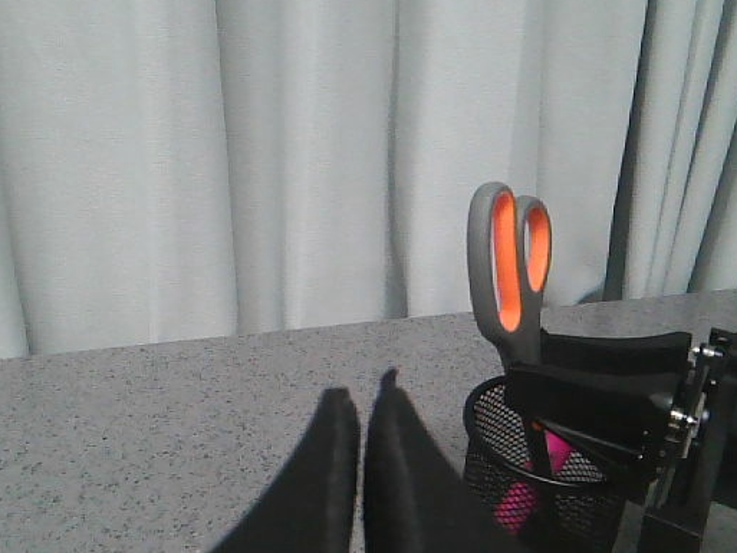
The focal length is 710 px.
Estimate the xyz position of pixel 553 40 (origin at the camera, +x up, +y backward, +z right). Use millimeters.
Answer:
(199, -591, 156)

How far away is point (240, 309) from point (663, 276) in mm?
421

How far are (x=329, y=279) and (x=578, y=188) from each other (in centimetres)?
25.5

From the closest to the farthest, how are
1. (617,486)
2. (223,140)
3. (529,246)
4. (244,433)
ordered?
(617,486) → (529,246) → (244,433) → (223,140)

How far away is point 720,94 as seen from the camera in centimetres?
62.7

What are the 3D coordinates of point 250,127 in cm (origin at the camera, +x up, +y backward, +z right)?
(11.5, -54.1, -9.1)

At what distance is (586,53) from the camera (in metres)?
0.604

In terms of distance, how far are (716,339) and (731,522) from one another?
18.8cm

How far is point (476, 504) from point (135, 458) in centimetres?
41.3

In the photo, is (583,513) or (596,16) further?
(596,16)

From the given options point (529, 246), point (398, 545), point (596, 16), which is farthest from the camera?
point (596, 16)

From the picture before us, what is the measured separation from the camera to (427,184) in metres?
0.591

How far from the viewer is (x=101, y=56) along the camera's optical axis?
0.479 meters

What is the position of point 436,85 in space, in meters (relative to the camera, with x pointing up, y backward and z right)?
(0.151, -0.552, 0.053)

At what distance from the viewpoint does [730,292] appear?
73.8 centimetres

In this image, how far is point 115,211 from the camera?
0.530 metres

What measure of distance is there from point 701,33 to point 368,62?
29.0cm

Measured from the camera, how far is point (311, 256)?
583 mm

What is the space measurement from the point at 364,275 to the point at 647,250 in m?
0.285

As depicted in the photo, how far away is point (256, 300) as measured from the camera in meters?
0.607

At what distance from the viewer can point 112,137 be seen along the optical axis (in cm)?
50.3

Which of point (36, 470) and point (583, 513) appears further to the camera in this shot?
point (36, 470)

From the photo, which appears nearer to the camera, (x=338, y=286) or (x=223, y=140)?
(x=223, y=140)
